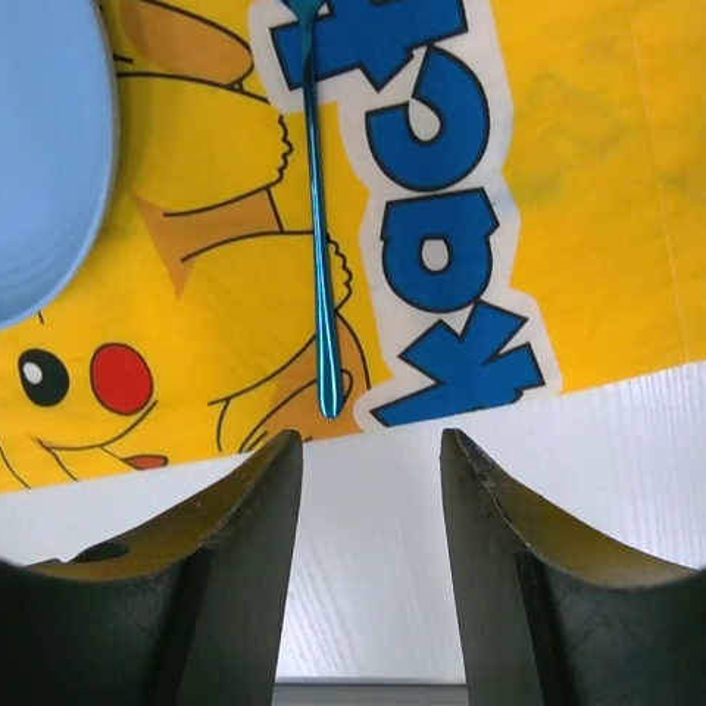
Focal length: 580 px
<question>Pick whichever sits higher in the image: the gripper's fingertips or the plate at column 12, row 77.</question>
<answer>The plate at column 12, row 77</answer>
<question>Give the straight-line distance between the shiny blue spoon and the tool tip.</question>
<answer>10 centimeters</answer>
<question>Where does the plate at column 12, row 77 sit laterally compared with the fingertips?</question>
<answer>Left 14 centimeters</answer>
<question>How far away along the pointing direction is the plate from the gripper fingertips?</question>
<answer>15 centimeters</answer>
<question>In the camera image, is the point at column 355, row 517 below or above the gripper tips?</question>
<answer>Below</answer>
